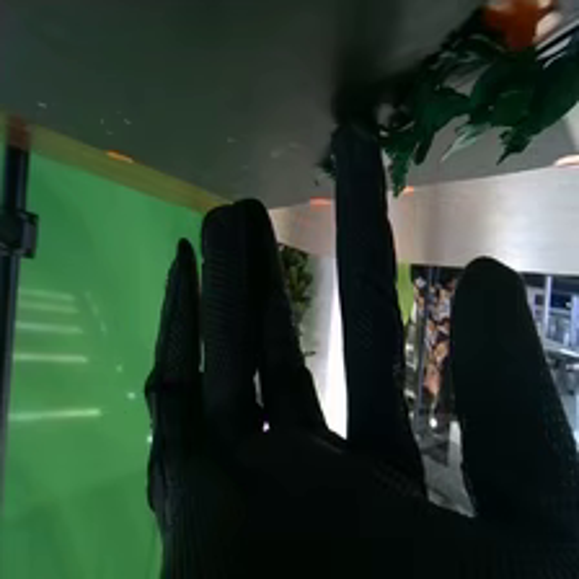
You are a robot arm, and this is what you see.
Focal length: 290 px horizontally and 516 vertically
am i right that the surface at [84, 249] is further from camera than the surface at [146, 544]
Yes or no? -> no
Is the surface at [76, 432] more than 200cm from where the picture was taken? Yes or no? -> no
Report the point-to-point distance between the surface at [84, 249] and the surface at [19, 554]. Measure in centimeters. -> 58cm
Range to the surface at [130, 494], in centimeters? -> 114cm
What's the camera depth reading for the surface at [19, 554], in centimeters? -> 93cm
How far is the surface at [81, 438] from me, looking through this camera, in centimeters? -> 102cm
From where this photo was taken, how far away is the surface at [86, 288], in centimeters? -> 100cm
